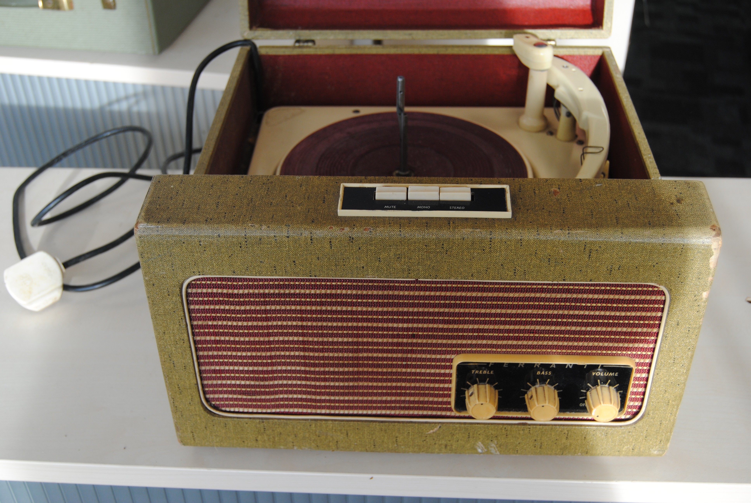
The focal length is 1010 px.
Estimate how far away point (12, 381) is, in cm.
88.6
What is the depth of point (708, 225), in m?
0.689
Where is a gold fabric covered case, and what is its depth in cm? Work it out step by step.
Position in the image: (429, 252)
Opposite edges: (149, 292), (708, 288)
Apparent size = √((708 - 149)² + (292 - 288)²) = 559 px
Real size ≈ 39.4 cm
Depth = focal length · real size / apparent size = 1010 · 39.4 / 559 = 71.2 cm
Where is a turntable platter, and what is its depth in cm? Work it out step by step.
Position in the image: (423, 150)
Opposite edges: (293, 148), (520, 155)
Apparent size = √((520 - 293)² + (155 - 148)²) = 227 px
Real size ≈ 21.2 cm
Depth = focal length · real size / apparent size = 1010 · 21.2 / 227 = 94.3 cm
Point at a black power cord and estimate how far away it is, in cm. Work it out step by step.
Position in the image: (121, 175)
Opposite edges: (22, 258), (256, 49)
Apparent size = √((256 - 22)² + (258 - 49)²) = 314 px
Real size ≈ 31.9 cm
Depth = focal length · real size / apparent size = 1010 · 31.9 / 314 = 102.6 cm
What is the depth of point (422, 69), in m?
1.042
